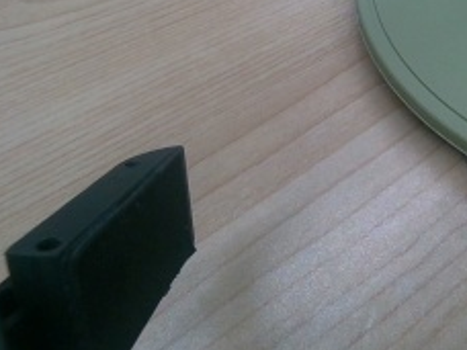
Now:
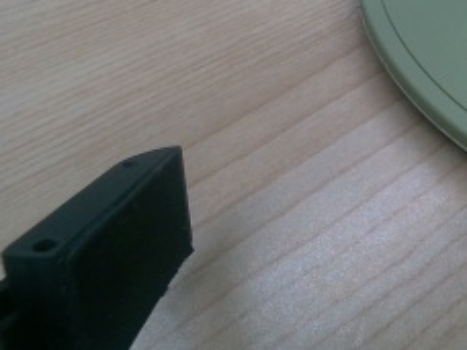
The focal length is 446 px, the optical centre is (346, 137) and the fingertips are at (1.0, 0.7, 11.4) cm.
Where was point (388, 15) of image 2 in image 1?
[385, 31]
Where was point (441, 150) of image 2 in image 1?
[438, 151]
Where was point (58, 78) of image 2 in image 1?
[86, 97]
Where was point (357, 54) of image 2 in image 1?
[358, 67]
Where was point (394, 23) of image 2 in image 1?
[392, 38]
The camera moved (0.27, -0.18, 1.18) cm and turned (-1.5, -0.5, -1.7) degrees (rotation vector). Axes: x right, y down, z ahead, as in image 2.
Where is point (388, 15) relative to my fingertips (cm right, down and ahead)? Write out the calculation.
Same point in image 1: (385, 31)
Lens distortion: small
Without the rotation = (385, 31) rotated by (1.5, 0.5, 1.7) degrees = (393, 20)
Disparity in x = 393 − 388 = 5 px, too small to triangulate
Depth by eye ≈ 10.9 cm
Right of the camera = (x − centre x) × depth / focal length = (388 − 346) × 10.9 / 446 = 1.0 cm
Down from the camera = (y − centre y) × depth / focal length = (15 − 137) × 10.9 / 446 = -3.0 cm
From the fingertips = (right, down, depth) − fingertips = (1.0, -3.0, 10.9) − (1.0, 0.7, 11.4) = (0.0, -3.7, -0.5) cm
Would the fingertips close on that exact spot? no
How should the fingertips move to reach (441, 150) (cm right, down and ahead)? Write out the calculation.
Same point in image 1: (438, 151)
Lens distortion: small
Without the rotation = (438, 151) rotated by (1.5, 0.5, 1.7) degrees = (442, 142)
Disparity in y = 142 − 150 = -8 px, too small to triangulate
Depth by eye ≈ 12.0 cm
Right of the camera = (x − centre x) × depth / focal length = (441 − 346) × 12.0 / 446 = 2.6 cm
Down from the camera = (y − centre y) × depth / focal length = (150 − 137) × 12.0 / 446 = 0.3 cm
From the fingertips = (right, down, depth) − fingertips = (2.6, 0.3, 12.0) − (1.0, 0.7, 11.4) = (1.6, -0.4, 0.6) cm
Would the fingertips close on that exact spot? maybe
